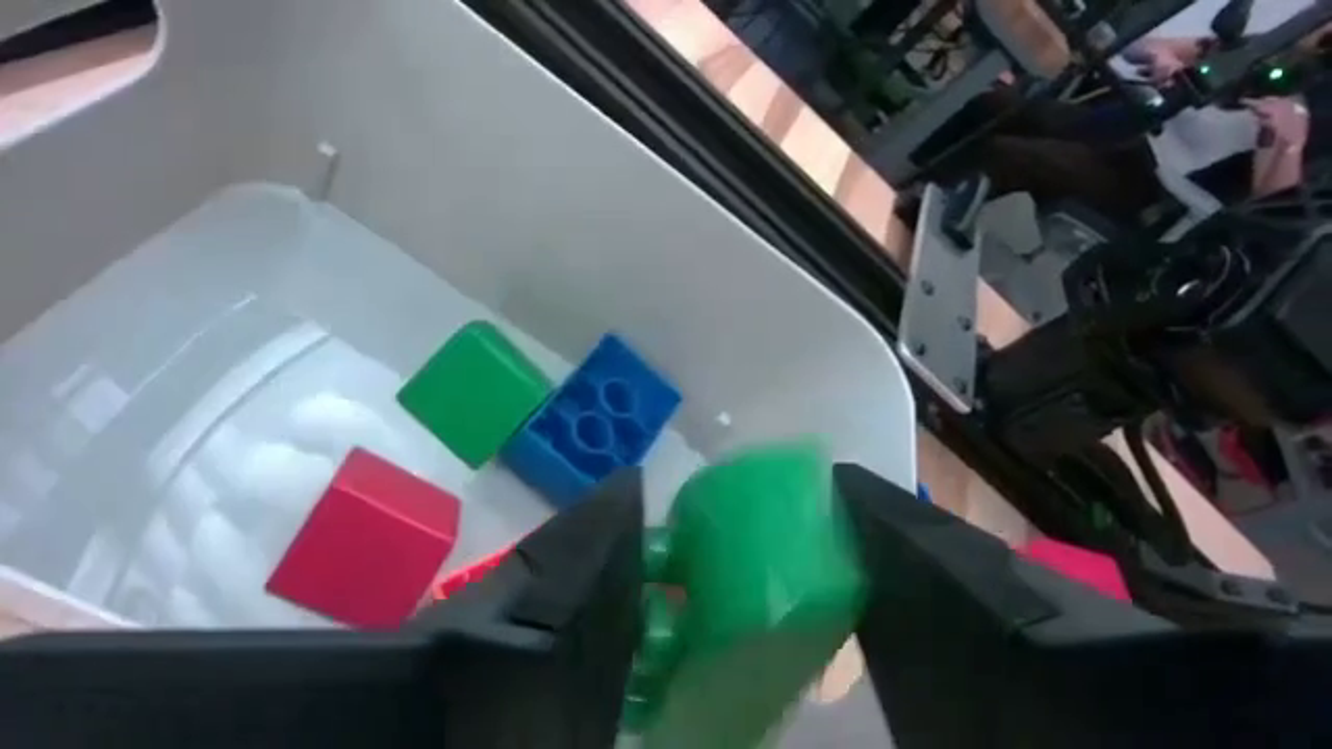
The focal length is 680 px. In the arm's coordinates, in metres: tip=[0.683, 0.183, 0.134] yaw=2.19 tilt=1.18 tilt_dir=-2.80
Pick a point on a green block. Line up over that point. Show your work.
Green block: at (754, 560)
Where the gripper would land: (734, 498)
Gap right in the image ≈ -0.004 m
Gap up in the image ≈ -0.017 m
Image right, in the arm's axes = (cos(yaw), sin(yaw)) = (cos(2.19), sin(2.19)) = (-0.580, 0.814)
Image up, in the arm's axes = (-sin(yaw), cos(yaw)) = (-0.814, -0.580)
Move = gap right × image right + gap up × image up = -0.004 × (-0.580, 0.814) + (-0.017) × (-0.814, -0.580) = (0.016, 0.007) m
New position = tip + move = (0.683, 0.183) + (0.016, 0.007) = (0.699, 0.190) m
Distance to move = √(0.016² + 0.007²) = 0.017 m
Lined up to begin with (within 0.02 m)? 0.017 < 0.02, so yes
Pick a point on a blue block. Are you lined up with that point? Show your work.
Blue block: at (598, 417)
Where the gripper would land: (734, 498)
Gap right in the image ≈ 0.005 m (as if seen from straight overhead; perspective puts the point's pixel left of the landing spot)
Gap up in the image ≈ 0.064 m
Image right, in the arm's axes = (cos(yaw), sin(yaw)) = (cos(2.19), sin(2.19)) = (-0.580, 0.814)
Image up, in the arm's axes = (-sin(yaw), cos(yaw)) = (-0.814, -0.580)
Move = gap right × image right + gap up × image up = 0.005 × (-0.580, 0.814) + 0.064 × (-0.814, -0.580) = (-0.055, -0.033) m
New position = tip + move = (0.683, 0.183) + (-0.055, -0.033) = (0.628, 0.150) m
Distance to move = √((-0.055)² + (-0.033)²) = 0.064 m
Lined up (within 0.02 m)? 0.064 ≥ 0.02, so no
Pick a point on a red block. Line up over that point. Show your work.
Red block: at (367, 535)
Where the gripper would land: (734, 498)
Gap right in the image ≈ -0.044 m
Gap up in the image ≈ 0.016 m (as if seen from straight overhead; perspective puts the point's pixel below the landing spot)
Image right, in the arm's axes = (cos(yaw), sin(yaw)) = (cos(2.19), sin(2.19)) = (-0.580, 0.814)
Image up, in the arm's axes = (-sin(yaw), cos(yaw)) = (-0.814, -0.580)
Move = gap right × image right + gap up × image up = -0.044 × (-0.580, 0.814) + 0.016 × (-0.814, -0.580) = (0.012, -0.045) m
New position = tip + move = (0.683, 0.183) + (0.012, -0.045) = (0.695, 0.138) m
Distance to move = √(0.012² + (-0.045)²) = 0.047 m
Lined up to begin with (within 0.02 m)? 0.047 ≥ 0.02, so no
